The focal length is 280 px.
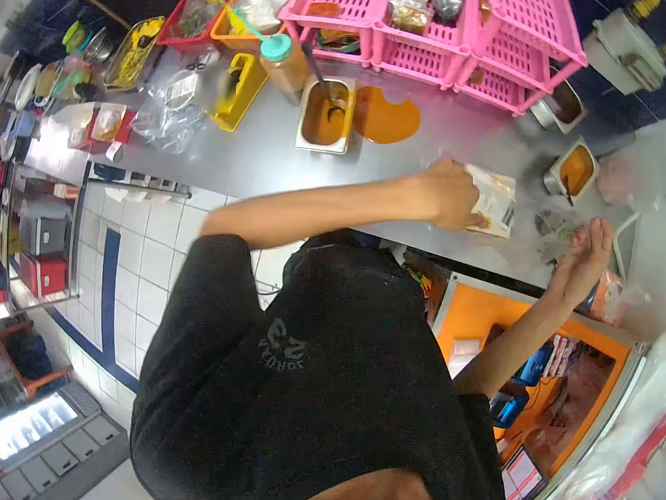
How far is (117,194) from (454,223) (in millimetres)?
1468

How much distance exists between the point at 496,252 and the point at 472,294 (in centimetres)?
11.3

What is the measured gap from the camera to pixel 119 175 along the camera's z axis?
41.20 inches

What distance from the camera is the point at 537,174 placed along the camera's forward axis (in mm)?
565

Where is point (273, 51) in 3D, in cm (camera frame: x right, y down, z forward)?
(-10.5, -35.7, 40.5)

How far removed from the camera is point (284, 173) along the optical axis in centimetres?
66.4

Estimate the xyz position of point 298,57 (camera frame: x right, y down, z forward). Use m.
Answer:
(-0.067, -0.386, 0.464)

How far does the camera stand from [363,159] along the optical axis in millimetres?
630

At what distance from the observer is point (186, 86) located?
1.884ft

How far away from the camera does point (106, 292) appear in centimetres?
170.7

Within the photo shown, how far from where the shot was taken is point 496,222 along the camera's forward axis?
420mm

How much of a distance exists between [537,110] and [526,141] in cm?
9.5

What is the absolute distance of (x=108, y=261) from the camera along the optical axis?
5.507ft

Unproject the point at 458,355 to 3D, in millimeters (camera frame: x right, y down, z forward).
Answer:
(307, 260, 604)

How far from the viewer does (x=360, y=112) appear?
60.8 centimetres

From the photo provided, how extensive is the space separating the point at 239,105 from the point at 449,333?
757mm
